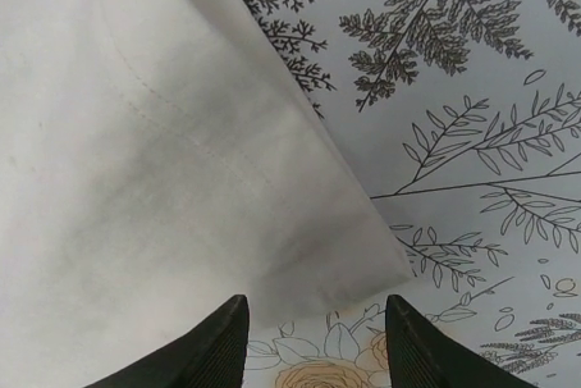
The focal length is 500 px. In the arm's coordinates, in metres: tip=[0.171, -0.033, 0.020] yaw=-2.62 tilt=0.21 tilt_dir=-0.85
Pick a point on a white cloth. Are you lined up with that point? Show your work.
White cloth: at (124, 168)
Spot straight below the gripper: (317, 277)
Gap right in the picture ≈ -0.053 m
Gap up in the picture ≈ 0.038 m
Picture right, in the arm's axes = (cos(yaw), sin(yaw)) = (cos(-2.62), sin(-2.62)) = (-0.867, -0.498)
Picture up, in the arm's axes = (-sin(yaw), cos(yaw)) = (0.498, -0.867)
Move = gap right * picture right + gap up * picture up = -0.053 * (-0.867, -0.498) + 0.038 * (0.498, -0.867) = (0.065, -0.007) m
Goal = tip + move = (0.171, -0.033) + (0.065, -0.007) = (0.236, -0.040) m
Length of the move = sqrt(0.065^2 + (-0.007)^2) = 0.065 m
Lined up (within 0.02 m)? 0.065 >= 0.02, so no
